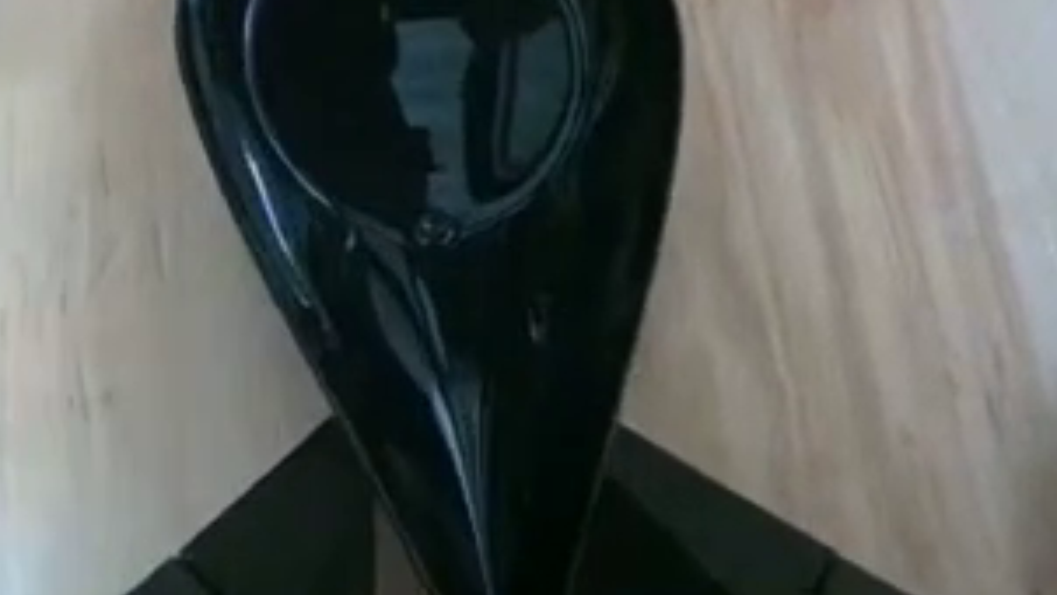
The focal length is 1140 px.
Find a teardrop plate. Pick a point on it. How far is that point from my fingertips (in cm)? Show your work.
Where the fingertips would meet: at (476, 475), depth ≈ 11.0 cm
Teardrop plate: at (432, 162), depth ≈ 9.9 cm
Ahead = object depth − fingertip depth = 9.9 − 11.0 = -1.1 cm
Right of the fingertips ≈ -0.5 cm
Down from the fingertips ≈ -2.9 cm
Straight-line distance = √(ahead² + right² + down²) = √((-1.1)² + (-0.5)² + (-2.9)²) = 3.1 cm
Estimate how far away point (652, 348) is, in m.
0.119
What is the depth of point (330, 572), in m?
0.073
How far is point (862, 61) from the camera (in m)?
0.131
